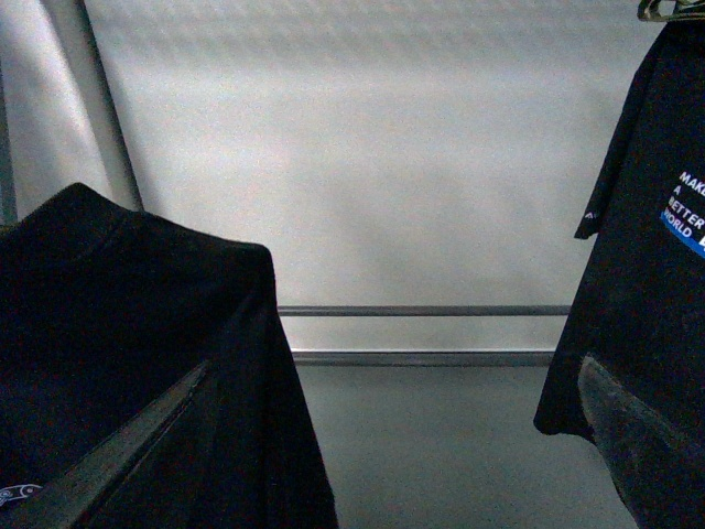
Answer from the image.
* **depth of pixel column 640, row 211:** 65.6 centimetres.
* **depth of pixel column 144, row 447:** 7.1 centimetres.
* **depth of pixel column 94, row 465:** 6.8 centimetres.
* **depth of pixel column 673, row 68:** 58.1 centimetres.
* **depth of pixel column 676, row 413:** 7.6 centimetres.
